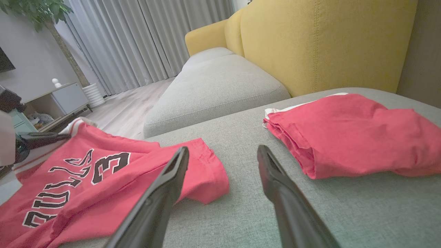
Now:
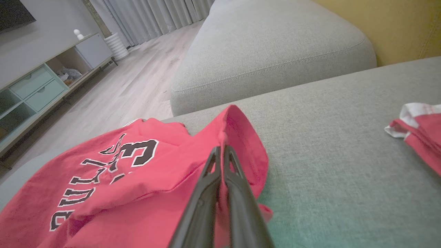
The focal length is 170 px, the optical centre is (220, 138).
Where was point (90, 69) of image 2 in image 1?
[63, 114]
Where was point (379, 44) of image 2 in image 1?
[291, 90]
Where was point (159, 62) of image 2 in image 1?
[135, 109]
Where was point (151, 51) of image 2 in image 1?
[128, 100]
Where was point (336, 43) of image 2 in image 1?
[261, 89]
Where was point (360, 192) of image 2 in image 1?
[242, 151]
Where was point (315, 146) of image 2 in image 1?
[228, 137]
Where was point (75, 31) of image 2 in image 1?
[53, 80]
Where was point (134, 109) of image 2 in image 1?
hidden
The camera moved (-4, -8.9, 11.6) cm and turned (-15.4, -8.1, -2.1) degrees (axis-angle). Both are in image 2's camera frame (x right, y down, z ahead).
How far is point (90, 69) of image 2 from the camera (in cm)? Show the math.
In image 1: (63, 114)
Lens distortion: too large to triangulate
Depth by eye ≈ 216.3 cm
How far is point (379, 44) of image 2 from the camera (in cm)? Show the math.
In image 1: (291, 90)
Lens distortion: too large to triangulate
Depth by eye ≈ 39.7 cm
